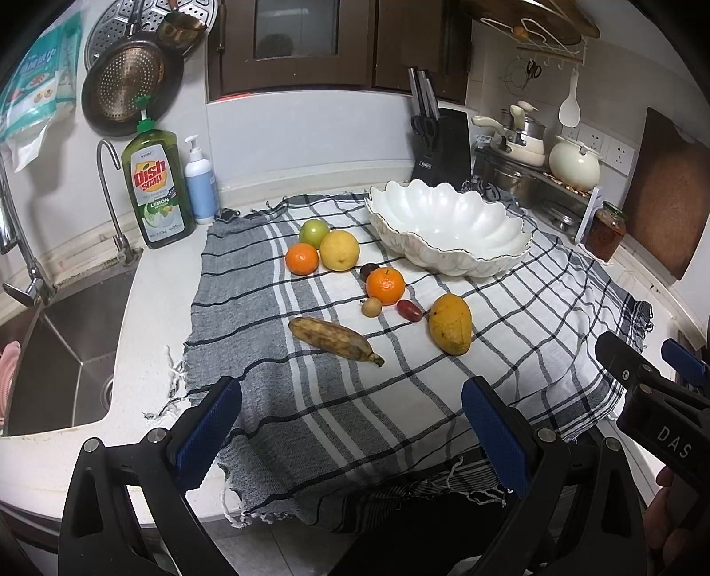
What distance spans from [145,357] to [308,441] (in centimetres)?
22.1

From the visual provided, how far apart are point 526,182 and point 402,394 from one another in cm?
70.8

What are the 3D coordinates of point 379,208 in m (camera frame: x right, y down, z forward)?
(0.048, -0.160, 0.454)

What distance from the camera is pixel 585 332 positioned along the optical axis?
0.968 feet

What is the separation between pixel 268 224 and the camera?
483mm

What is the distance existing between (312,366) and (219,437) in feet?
0.599

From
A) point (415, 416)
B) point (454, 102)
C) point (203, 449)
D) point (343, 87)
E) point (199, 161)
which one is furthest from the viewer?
point (454, 102)

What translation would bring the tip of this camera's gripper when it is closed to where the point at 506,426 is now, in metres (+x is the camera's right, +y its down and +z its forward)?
(0.048, 0.004, -0.062)

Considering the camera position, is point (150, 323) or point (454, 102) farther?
point (454, 102)

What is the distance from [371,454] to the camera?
201 millimetres

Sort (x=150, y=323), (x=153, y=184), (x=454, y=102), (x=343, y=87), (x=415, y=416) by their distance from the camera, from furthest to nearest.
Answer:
(x=454, y=102) → (x=343, y=87) → (x=153, y=184) → (x=150, y=323) → (x=415, y=416)

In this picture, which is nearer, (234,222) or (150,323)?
(150,323)

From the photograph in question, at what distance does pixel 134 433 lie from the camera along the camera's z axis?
0.184 meters

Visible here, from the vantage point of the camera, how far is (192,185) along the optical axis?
0.429m

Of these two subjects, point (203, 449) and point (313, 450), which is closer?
point (203, 449)

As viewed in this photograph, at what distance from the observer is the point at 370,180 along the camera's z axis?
0.664 m

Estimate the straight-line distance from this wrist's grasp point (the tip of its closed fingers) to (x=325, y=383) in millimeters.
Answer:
130

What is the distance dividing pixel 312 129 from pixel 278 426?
0.592 metres

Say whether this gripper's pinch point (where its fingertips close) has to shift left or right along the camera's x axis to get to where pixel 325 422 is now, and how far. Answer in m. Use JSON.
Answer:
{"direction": "left", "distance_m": 0.023}

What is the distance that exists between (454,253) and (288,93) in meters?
0.485

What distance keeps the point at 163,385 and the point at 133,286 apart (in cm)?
23.0

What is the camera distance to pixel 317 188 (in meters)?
0.618

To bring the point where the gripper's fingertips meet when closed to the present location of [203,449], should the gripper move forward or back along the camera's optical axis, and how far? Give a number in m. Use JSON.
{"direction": "back", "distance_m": 0.061}

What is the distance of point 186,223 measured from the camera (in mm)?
444

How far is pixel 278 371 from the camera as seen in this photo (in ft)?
0.839

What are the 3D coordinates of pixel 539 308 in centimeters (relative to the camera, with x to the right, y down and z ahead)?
(28.1, 1.0, 34.0)

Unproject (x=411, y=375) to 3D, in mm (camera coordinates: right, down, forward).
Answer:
(59, 74, 261)
